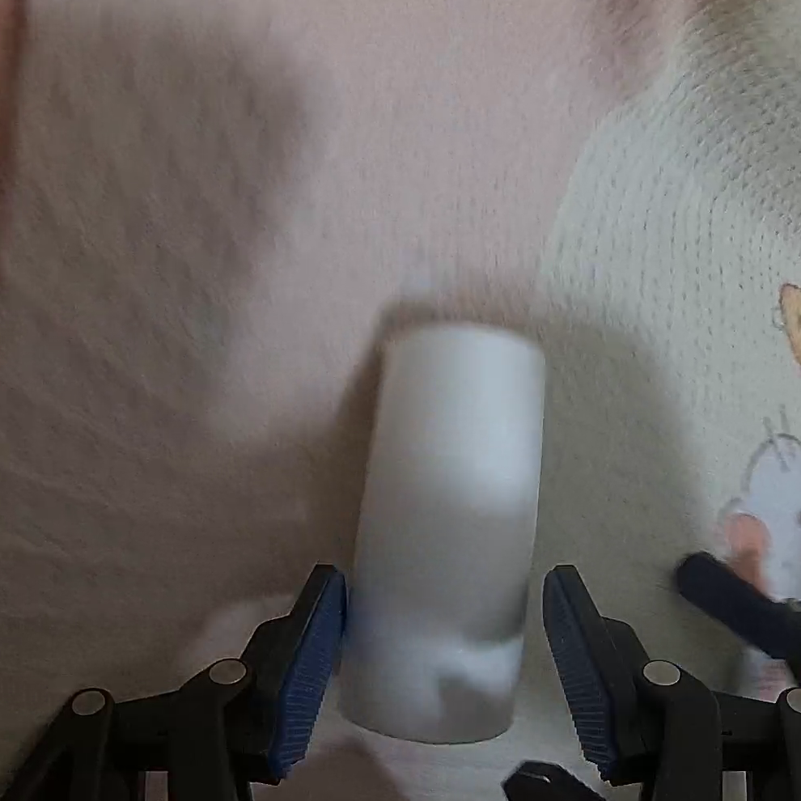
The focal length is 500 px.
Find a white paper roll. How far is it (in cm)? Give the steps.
Position in the image: (453, 511)
Endpoints: (358, 523), (534, 543)
Size in the image = sqrt((534 - 358)^2 + (543 - 523)^2) = 177 px
Physical size ≈ 4.6 cm
Distance = focal length * physical size / size in the image = 500 * 4.6 / 177 = 13.0 cm
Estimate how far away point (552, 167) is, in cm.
15.9
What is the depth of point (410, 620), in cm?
11.4
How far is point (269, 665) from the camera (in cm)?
8.3
